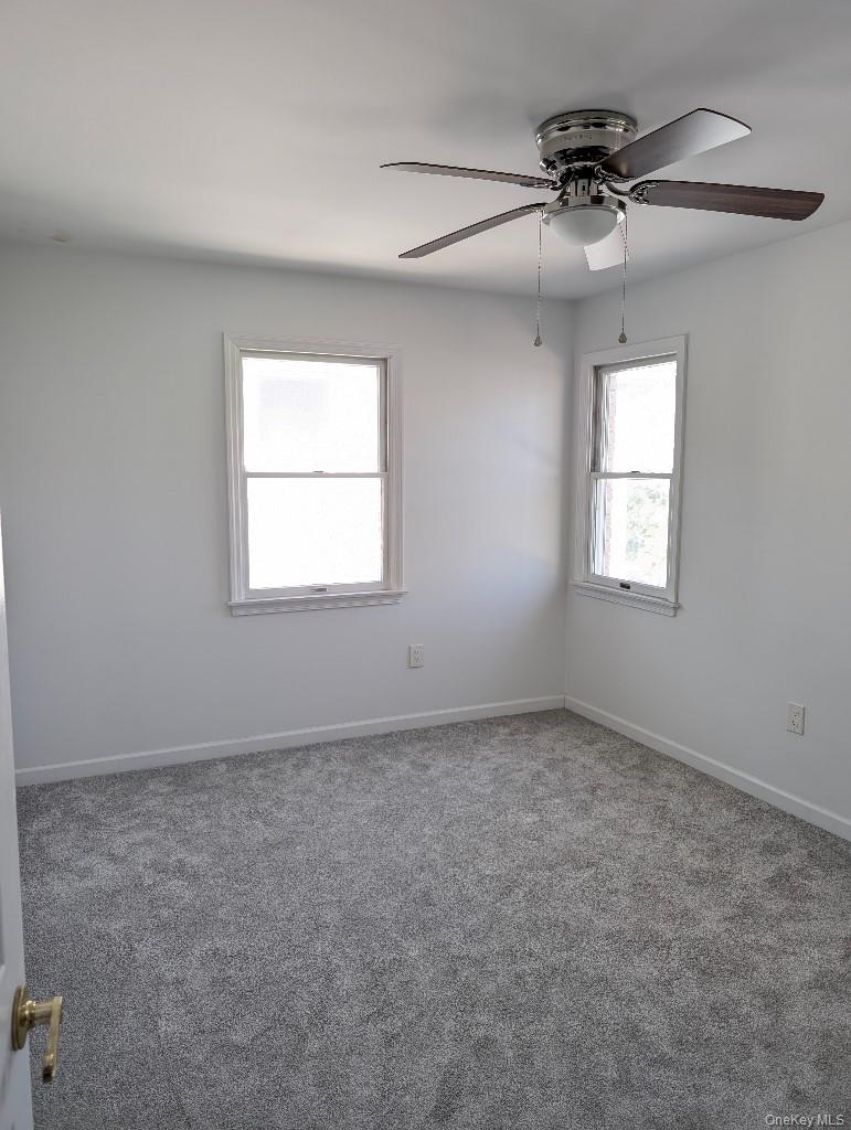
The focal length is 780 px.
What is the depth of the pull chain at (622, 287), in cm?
229.3
